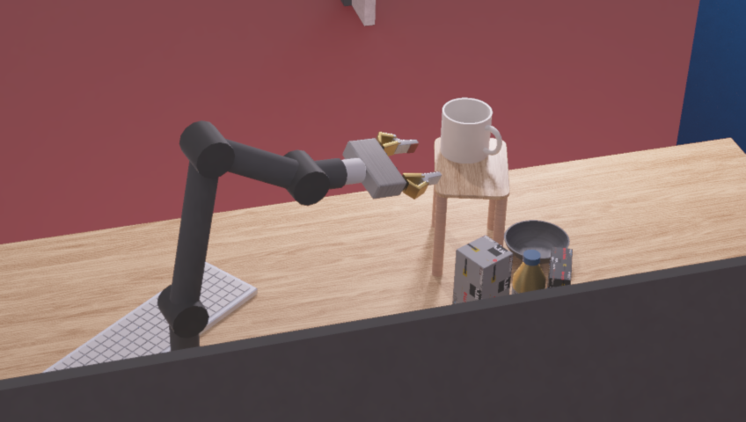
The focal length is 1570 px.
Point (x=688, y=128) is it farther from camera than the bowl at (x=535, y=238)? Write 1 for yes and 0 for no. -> 1
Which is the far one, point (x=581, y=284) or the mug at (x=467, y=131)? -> The mug at (x=467, y=131)
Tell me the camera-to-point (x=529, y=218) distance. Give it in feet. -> Approx. 10.1 feet
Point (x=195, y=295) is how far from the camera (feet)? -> Approx. 8.2 feet
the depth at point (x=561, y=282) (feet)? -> Approx. 8.7 feet
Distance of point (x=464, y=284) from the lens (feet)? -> Approx. 8.7 feet
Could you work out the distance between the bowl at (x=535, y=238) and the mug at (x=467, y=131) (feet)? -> Approx. 1.0 feet
